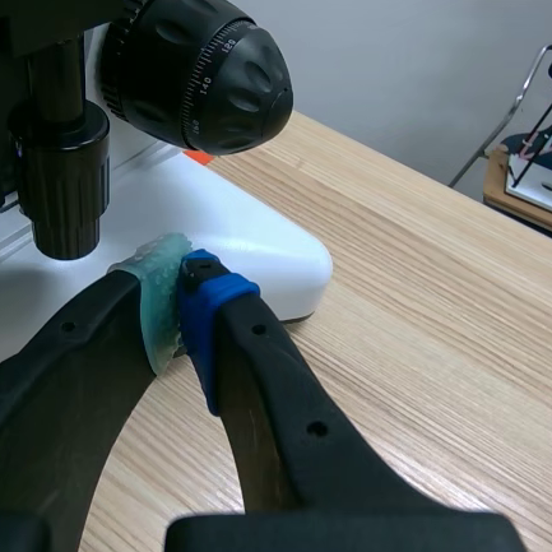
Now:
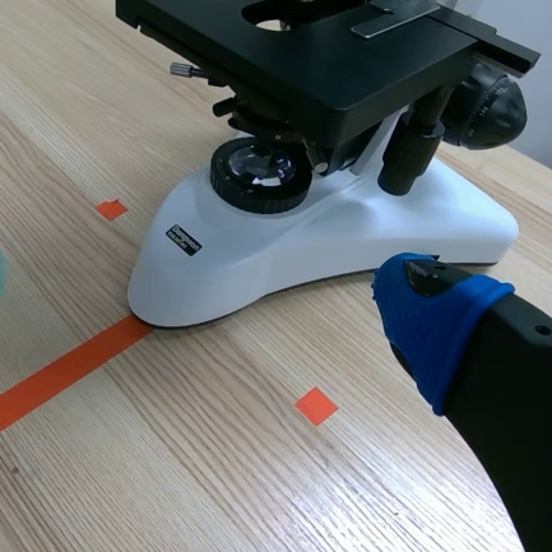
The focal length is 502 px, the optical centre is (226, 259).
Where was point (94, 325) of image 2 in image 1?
out of view
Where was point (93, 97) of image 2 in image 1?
out of view
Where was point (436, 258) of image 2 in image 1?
hidden
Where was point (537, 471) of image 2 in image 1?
on the gripper
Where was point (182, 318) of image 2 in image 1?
out of view
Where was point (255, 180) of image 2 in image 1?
out of view
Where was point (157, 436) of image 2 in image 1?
out of view
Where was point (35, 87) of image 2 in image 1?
out of view
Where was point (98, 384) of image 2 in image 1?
out of view
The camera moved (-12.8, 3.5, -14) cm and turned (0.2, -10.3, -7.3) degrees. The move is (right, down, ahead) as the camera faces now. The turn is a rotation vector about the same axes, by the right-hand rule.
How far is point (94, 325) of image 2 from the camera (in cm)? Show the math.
Same point in image 1: out of view, so can't triangulate
Depth by eye ~ 31.9 cm
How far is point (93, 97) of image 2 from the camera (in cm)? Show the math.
Same point in image 1: out of view, so can't triangulate
Depth by eye ~ 48.9 cm
